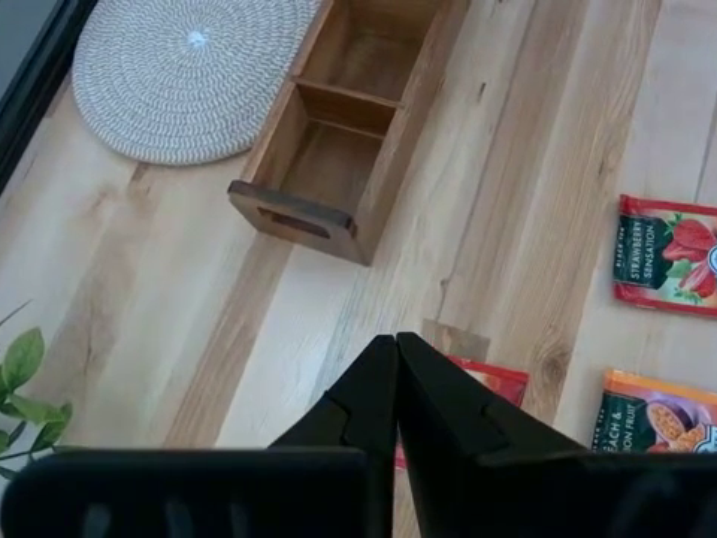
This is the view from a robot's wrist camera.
**Question:** Work out how far the spot at pixel [522, 65] is from the camera's viewpoint.
**Answer:** Looking through the camera, the spot at pixel [522, 65] is about 324 millimeters away.

**Question:** Is distance camera to the spot at pixel [108, 145] smaller than 200 millimeters? Reply YES or NO.
**Answer:** NO

**Question:** Could you estimate how far the spot at pixel [351, 99] is from the camera?
**Answer:** The camera depth at the spot at pixel [351, 99] is 281 millimeters.

**Question:** How far is the spot at pixel [381, 124] to the spot at pixel [522, 65]?
**Answer:** The spot at pixel [381, 124] and the spot at pixel [522, 65] sit about 110 millimeters from each other.

**Question:** I'd like the distance from the camera to the spot at pixel [308, 97].
**Answer:** From the lens, the spot at pixel [308, 97] is about 295 millimeters away.

**Question:** Guess how far the spot at pixel [253, 70] is from the lens.
**Answer:** Measured from the camera, the spot at pixel [253, 70] is 341 millimeters away.

**Question:** Taking 100 millimeters as the threshold, is the spot at pixel [381, 124] beyond it from the camera? Reply YES or NO.
**Answer:** YES

**Question:** Distance from the spot at pixel [108, 145] to the spot at pixel [351, 99]?
**Answer:** Measured point to point, the spot at pixel [351, 99] and the spot at pixel [108, 145] are 190 millimeters apart.

